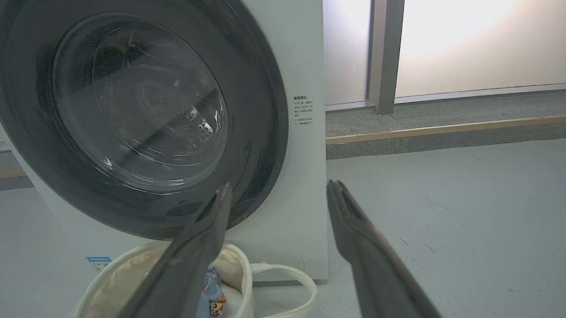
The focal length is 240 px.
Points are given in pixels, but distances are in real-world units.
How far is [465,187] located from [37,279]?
57.68 inches

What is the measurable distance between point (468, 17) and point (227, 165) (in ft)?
4.523

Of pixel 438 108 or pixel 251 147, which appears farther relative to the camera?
pixel 438 108

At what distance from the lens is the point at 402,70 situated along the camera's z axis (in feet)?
4.115

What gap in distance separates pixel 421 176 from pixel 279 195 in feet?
2.504

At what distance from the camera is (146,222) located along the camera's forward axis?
0.454 meters

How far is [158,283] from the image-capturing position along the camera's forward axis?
2.37 inches

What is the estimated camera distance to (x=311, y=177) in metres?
0.438

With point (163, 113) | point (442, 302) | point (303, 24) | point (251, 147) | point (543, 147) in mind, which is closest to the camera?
point (303, 24)

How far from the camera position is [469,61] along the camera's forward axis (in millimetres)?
1207

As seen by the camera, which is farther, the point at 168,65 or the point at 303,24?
the point at 168,65

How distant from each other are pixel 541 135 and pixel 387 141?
0.740m

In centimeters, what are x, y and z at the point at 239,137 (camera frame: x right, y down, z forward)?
(-7.2, -3.5, 38.9)

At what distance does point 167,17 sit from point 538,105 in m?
1.677

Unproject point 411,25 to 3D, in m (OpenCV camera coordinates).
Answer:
(0.625, -0.649, 1.146)

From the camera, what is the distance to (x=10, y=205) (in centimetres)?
110.2

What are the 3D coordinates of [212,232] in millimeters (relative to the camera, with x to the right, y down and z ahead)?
(-24, 25, 80)

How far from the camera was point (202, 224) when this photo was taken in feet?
0.267

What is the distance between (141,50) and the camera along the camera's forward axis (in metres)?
0.375

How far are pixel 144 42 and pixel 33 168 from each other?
0.303m

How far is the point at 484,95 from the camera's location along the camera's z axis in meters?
1.277

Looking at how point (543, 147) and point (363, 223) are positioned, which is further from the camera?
point (543, 147)

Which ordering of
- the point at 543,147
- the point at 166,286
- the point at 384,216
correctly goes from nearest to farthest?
the point at 166,286, the point at 384,216, the point at 543,147
